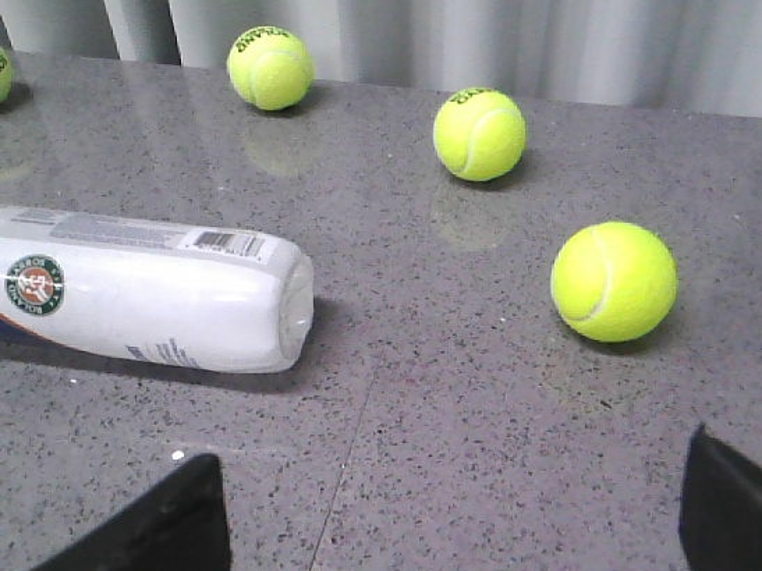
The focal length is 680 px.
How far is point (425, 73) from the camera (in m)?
0.66
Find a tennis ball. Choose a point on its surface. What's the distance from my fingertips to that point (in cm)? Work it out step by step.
Where the fingertips would meet: at (459, 495), depth: about 11.7 cm
Tennis ball: at (615, 277), depth: about 35.4 cm
Forward = object depth - fingertip depth = 35.4 - 11.7 = 23.7 cm
Right of the fingertips: about 8.7 cm
Down from the fingertips: about -4.7 cm
Total distance = sqrt(forward^2 + right^2 + down^2) = sqrt(23.7^2 + 8.7^2 + (-4.7)^2) = 25.7 cm
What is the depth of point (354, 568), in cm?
28.7
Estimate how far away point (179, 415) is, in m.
0.34
